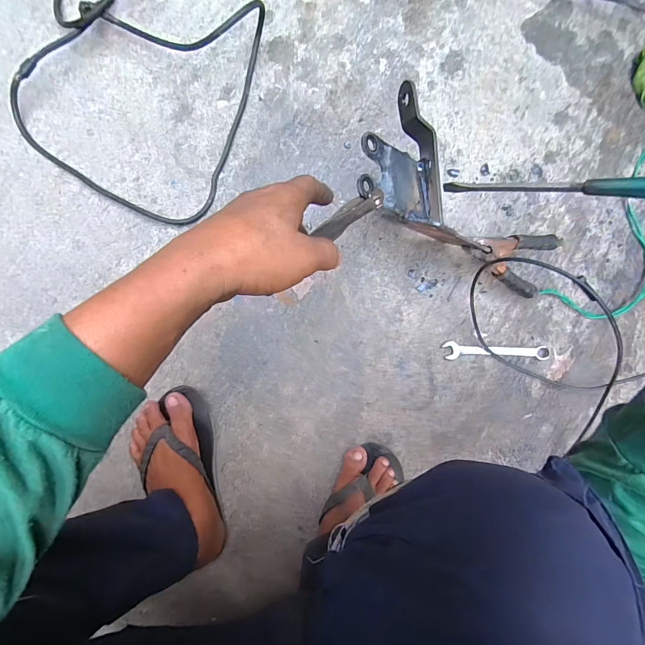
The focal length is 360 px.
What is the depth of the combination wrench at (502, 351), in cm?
54.2
